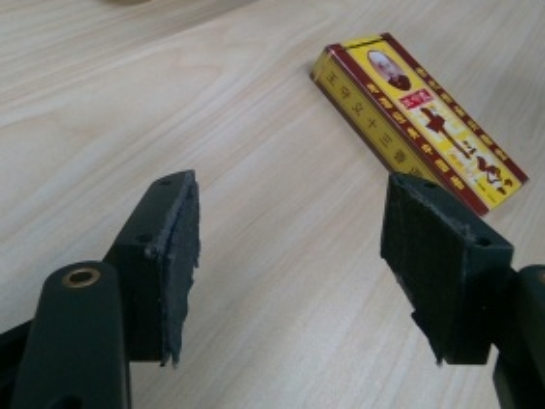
the depth at the box at (x=406, y=116)?

around 8.6 inches

what length is the box at (x=406, y=116)

around 4.6 inches

